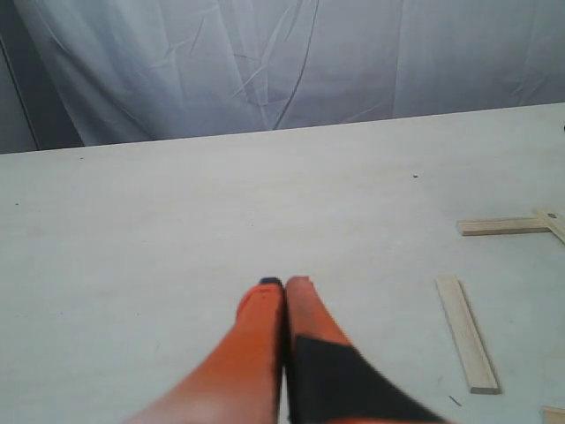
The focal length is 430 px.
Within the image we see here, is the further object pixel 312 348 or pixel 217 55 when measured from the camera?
pixel 217 55

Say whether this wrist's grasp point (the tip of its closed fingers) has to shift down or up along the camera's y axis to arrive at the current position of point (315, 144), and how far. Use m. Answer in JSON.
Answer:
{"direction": "up", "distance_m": 0.103}

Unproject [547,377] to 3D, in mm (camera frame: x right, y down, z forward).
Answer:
(183, 127, 300)

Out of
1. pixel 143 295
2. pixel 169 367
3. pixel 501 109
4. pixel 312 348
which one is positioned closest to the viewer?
pixel 312 348

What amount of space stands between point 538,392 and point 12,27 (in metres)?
0.929

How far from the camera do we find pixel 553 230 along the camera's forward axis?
0.439m

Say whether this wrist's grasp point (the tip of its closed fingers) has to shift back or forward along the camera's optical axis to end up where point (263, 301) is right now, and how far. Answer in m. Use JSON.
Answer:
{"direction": "back", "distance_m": 0.020}

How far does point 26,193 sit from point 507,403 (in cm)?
55.2

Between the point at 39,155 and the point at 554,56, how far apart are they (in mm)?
930

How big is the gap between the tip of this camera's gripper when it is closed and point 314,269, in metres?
0.287

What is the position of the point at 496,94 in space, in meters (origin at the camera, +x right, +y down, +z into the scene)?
(0.430, -0.196, 0.876)

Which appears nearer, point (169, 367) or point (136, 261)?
point (169, 367)

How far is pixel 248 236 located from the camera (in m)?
0.450

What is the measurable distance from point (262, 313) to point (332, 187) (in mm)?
445

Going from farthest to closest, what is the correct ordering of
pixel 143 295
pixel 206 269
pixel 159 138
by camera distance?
pixel 159 138 > pixel 206 269 > pixel 143 295

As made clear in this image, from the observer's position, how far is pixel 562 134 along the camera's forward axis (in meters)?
0.647

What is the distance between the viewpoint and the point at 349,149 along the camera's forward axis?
62.6cm

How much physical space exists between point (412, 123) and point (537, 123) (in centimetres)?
19.0

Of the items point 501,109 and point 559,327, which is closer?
point 559,327

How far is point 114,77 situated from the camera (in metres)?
0.805

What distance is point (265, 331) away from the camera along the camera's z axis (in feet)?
0.284

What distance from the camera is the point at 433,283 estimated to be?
1.255ft

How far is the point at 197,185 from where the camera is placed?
54.8 cm

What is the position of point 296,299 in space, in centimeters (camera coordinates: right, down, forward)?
(0.4, 2.5, 10.0)

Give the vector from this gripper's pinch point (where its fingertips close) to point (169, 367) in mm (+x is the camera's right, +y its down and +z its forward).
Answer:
(-82, 96, 199)

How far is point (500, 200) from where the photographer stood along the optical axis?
49.8cm

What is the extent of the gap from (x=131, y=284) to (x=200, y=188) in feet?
0.570
